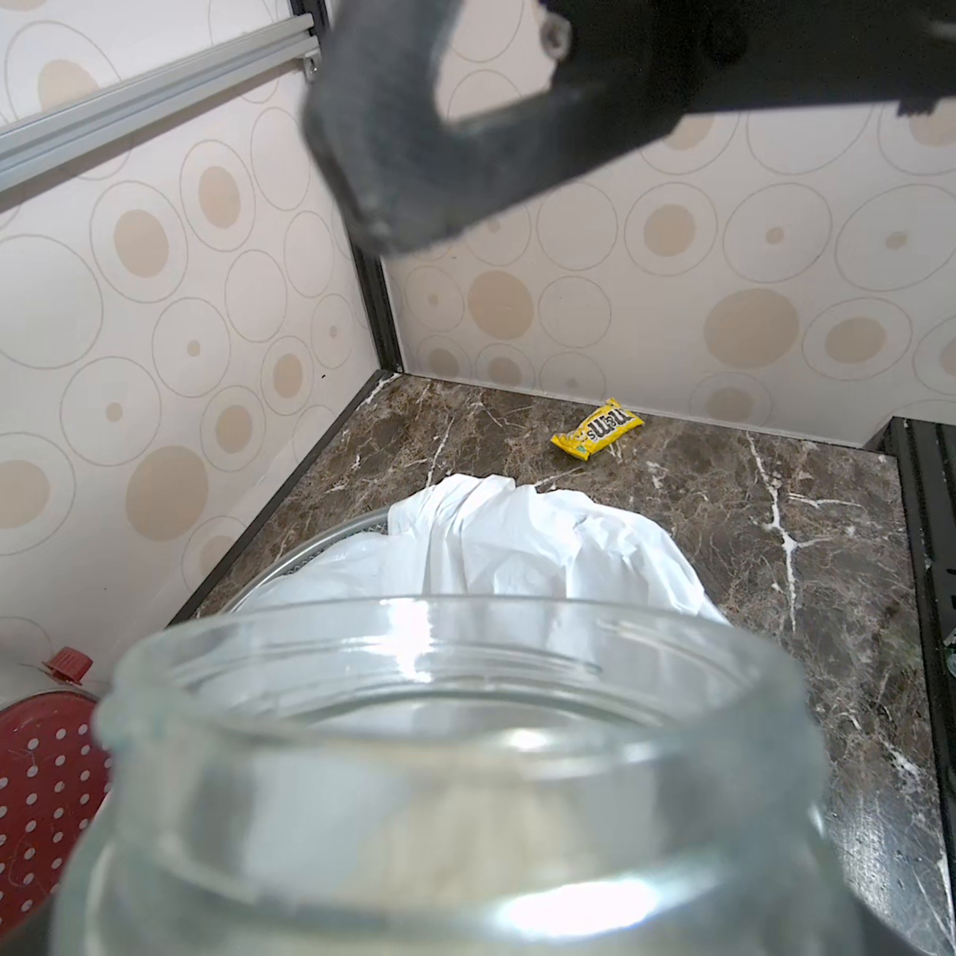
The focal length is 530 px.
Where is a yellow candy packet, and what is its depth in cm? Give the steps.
Pixel: (610, 423)
Endpoints: (564, 450), (628, 410)
Size in pixels = sqrt((628 - 564)^2 + (450 - 410)^2) = 75 px
Actual size: about 10.4 cm
Distance = focal length * actual size / size in pixels = 530 * 10.4 / 75 = 73.5 cm
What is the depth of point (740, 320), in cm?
66.5
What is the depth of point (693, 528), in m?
0.60
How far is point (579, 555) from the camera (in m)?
0.25
